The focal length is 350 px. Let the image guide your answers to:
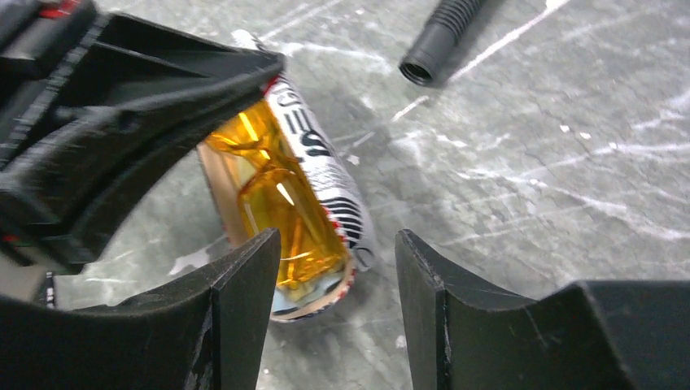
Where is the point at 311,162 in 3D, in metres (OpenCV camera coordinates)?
(-0.017, -0.013, 0.146)

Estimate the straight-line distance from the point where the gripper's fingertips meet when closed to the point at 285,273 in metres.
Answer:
0.047

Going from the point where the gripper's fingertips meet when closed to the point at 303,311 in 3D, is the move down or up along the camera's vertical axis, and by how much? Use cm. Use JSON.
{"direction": "down", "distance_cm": 4.1}

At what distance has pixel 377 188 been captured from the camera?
0.711 ft

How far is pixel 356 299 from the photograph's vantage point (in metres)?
0.197

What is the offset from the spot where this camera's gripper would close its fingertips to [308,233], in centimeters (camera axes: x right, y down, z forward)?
(-1.6, 0.2, 3.2)

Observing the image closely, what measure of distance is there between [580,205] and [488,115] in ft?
0.232

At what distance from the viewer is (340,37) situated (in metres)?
0.272

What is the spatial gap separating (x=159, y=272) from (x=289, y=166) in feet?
0.455

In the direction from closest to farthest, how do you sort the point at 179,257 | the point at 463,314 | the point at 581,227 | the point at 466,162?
the point at 463,314 < the point at 581,227 < the point at 466,162 < the point at 179,257

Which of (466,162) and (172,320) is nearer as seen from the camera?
(172,320)

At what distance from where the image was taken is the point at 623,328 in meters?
0.032

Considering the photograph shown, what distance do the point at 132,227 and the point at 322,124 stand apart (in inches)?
6.72

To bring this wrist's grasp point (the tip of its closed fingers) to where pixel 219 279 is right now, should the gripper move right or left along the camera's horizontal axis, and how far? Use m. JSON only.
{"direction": "left", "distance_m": 0.028}

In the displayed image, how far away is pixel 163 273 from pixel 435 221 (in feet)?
0.626

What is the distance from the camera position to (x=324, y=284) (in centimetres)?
17.7

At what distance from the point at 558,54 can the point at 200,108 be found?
203 mm

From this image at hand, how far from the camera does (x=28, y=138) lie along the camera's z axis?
0.363 feet

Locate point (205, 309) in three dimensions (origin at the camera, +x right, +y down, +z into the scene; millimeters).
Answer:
(-32, 25, 77)

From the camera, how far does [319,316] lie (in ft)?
0.659

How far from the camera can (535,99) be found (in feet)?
0.668

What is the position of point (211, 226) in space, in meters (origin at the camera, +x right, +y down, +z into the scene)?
(-0.099, 0.023, 0.248)

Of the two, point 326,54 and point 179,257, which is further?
point 326,54

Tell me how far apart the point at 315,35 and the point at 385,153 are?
0.417 ft

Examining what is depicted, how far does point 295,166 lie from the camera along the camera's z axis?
18.7 centimetres

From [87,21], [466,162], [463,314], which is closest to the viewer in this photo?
[463,314]

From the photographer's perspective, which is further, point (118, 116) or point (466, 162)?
point (466, 162)
